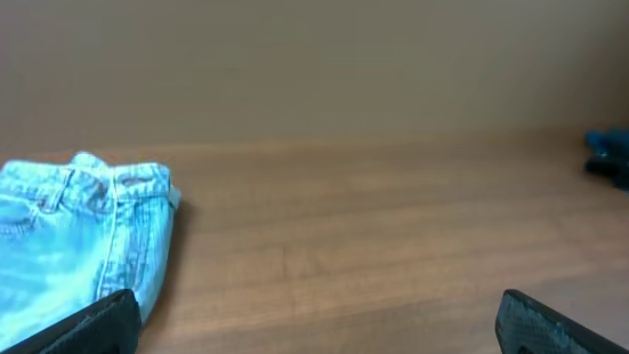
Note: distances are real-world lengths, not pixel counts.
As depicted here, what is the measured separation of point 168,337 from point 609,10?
0.881 meters

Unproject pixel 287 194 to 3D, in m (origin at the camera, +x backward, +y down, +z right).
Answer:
(-0.518, 0.025, -0.038)

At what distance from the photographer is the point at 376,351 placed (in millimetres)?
321

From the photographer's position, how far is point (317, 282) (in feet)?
1.261

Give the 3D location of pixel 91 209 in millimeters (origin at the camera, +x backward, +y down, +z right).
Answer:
(-388, 34, -232)

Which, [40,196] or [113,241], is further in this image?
[40,196]

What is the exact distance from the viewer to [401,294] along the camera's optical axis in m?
0.377

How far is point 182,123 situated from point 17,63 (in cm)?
22.7

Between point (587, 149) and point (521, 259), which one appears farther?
point (587, 149)

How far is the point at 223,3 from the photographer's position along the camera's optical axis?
20.83 inches

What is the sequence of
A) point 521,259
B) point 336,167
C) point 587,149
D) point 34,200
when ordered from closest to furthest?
point 34,200, point 521,259, point 336,167, point 587,149

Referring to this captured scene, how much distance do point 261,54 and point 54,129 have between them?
0.340 metres

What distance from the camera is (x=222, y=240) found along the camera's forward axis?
0.431 m

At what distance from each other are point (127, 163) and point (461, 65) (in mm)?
590

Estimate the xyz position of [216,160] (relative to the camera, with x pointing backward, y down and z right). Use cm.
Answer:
(-58.8, -2.6, -15.5)

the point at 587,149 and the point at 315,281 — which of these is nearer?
the point at 315,281

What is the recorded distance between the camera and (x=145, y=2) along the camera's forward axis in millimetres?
508

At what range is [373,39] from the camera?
0.606m

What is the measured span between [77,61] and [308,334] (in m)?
0.492

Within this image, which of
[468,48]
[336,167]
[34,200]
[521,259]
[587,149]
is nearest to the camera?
[34,200]

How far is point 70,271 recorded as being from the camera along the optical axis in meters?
0.349

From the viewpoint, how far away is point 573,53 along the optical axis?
0.704 m

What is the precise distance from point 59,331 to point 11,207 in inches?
16.08
